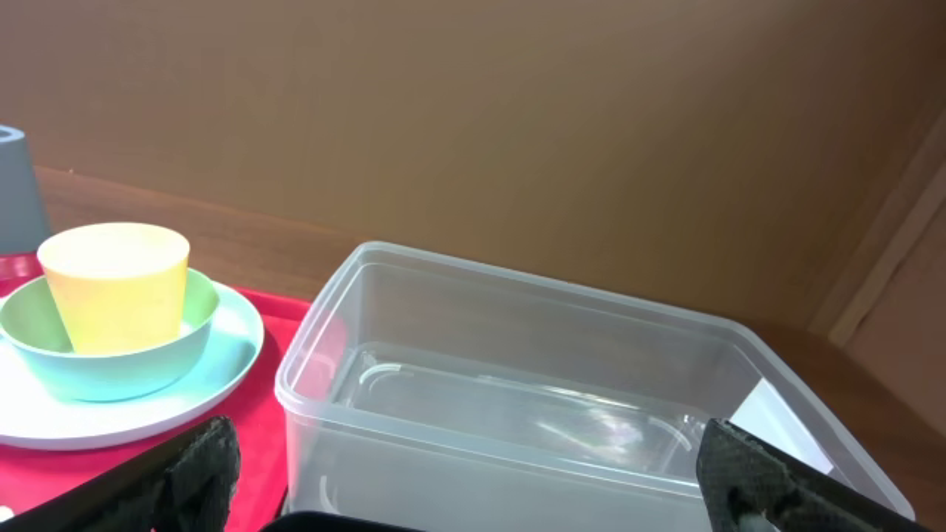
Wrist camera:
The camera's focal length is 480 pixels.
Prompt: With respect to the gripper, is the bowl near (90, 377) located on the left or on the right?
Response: Left, that's it.

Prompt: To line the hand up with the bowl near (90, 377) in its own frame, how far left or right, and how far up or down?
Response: It's 219 millimetres left and 102 millimetres down in the gripper's frame.

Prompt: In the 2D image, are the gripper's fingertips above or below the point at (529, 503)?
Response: The gripper's fingertips appear above the point at (529, 503) in the 2D image.

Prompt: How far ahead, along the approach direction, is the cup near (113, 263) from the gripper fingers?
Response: 182 millimetres from the fingertips.

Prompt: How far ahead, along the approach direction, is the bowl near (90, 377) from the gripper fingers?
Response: 149 millimetres forward.

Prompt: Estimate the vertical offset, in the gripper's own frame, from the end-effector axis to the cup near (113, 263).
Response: For the arm to point straight at the cup near (113, 263), its up/down shift in the gripper's own frame is 45 millimetres down.

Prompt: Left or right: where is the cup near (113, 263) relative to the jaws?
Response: Easy: left.

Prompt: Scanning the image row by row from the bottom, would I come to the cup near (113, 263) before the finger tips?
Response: No.

